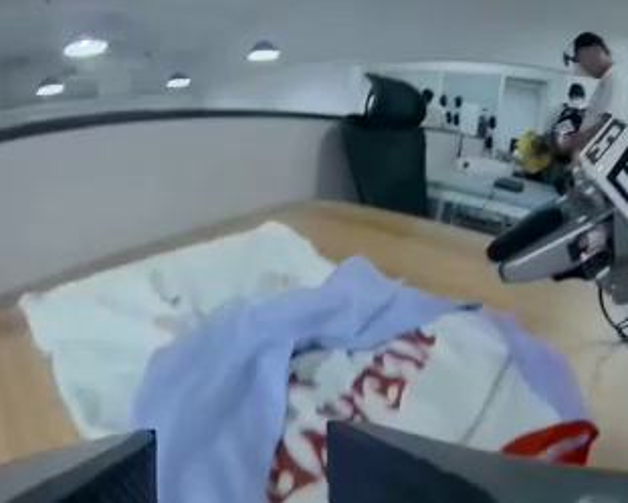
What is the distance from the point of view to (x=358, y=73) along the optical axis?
208.11 inches

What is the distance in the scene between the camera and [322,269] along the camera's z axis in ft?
1.563

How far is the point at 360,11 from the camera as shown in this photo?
463.4 cm

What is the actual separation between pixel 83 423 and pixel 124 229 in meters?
0.419

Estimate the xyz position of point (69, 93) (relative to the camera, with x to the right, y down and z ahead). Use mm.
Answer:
(-4343, -3151, 4257)

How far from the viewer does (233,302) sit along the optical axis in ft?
1.225

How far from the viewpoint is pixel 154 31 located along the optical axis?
4.358 m

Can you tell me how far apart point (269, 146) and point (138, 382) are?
67.9cm

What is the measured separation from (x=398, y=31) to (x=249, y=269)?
5777mm

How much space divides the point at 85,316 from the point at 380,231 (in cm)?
59.5

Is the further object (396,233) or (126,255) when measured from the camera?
(396,233)

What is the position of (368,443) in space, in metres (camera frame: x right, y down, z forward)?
(0.017, 0.052, 0.076)

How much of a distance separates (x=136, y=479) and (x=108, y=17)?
5931mm

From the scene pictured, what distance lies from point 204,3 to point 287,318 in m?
5.978

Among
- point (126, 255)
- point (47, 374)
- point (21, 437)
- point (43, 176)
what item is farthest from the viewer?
point (126, 255)

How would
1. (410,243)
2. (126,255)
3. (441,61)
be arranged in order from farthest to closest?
(441,61) > (410,243) > (126,255)

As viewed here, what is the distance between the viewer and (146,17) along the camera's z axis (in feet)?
12.889

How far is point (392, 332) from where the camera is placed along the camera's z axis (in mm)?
315

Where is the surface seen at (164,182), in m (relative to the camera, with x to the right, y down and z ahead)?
(-0.293, -0.145, 0.559)

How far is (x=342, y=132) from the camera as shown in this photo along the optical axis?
3.258ft

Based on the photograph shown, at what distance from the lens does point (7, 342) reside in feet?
0.789

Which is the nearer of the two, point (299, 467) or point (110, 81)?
point (299, 467)

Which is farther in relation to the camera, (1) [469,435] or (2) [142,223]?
(2) [142,223]
